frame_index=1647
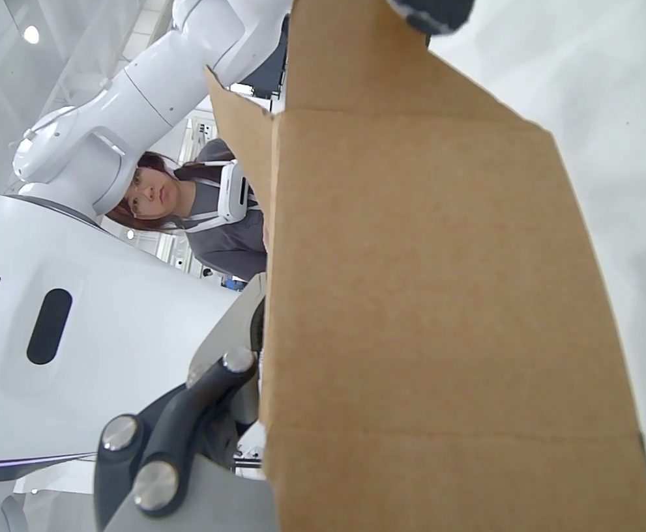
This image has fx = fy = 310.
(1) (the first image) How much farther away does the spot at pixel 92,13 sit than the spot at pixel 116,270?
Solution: 4.030 m
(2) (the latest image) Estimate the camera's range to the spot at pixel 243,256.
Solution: 0.904 m
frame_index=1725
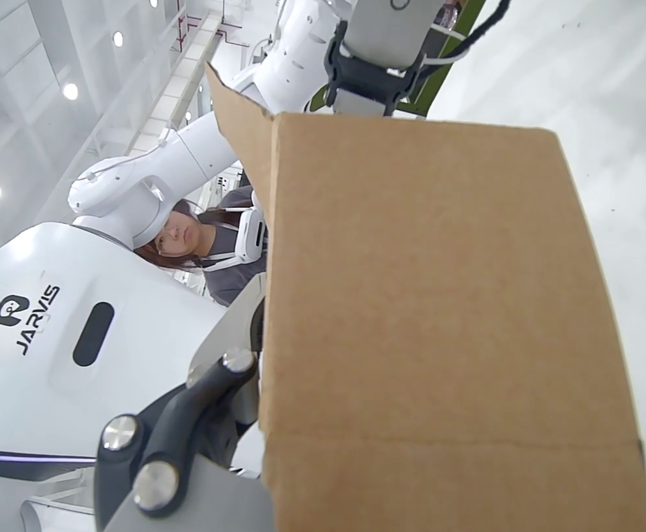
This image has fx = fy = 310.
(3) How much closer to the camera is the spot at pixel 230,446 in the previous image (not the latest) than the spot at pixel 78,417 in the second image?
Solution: 0.202 m
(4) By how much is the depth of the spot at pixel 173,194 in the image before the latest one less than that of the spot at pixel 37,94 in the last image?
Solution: 2.785 m
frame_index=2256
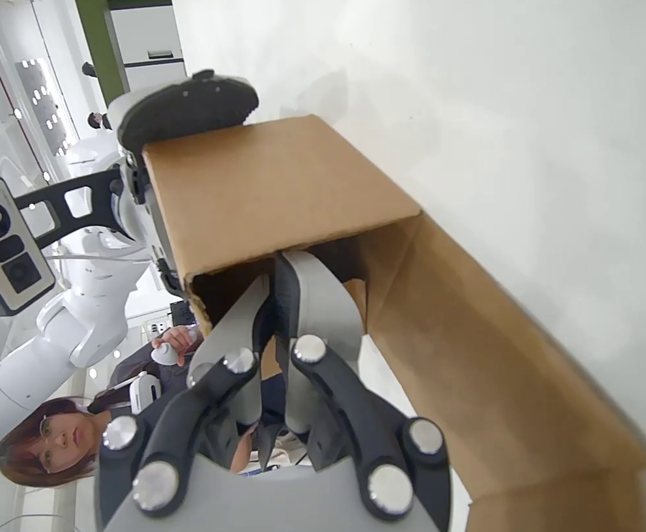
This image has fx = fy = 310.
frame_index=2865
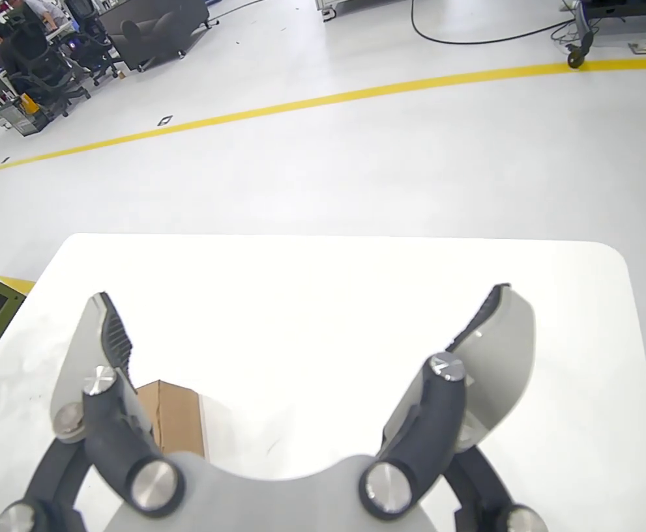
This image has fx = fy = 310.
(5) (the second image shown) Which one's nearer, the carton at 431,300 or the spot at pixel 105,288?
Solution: The carton at 431,300
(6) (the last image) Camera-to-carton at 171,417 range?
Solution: 0.317 m
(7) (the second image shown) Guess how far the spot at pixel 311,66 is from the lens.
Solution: 0.354 m
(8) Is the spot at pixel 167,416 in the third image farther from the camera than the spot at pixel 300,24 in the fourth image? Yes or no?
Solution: No
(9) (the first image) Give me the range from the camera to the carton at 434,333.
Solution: 0.062 m
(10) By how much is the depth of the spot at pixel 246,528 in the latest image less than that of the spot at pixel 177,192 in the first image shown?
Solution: 0.796 m
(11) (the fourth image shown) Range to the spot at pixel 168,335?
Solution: 0.452 m
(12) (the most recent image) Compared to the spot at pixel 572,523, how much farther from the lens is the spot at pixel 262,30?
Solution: 2.408 m
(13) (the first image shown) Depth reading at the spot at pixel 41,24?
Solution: 3.556 m
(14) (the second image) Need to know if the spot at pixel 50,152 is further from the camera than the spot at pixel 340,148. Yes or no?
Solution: Yes
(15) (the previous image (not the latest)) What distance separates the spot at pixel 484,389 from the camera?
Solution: 0.100 m
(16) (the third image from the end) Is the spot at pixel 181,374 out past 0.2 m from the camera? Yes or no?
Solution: Yes
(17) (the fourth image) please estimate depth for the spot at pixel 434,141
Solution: 1.387 m
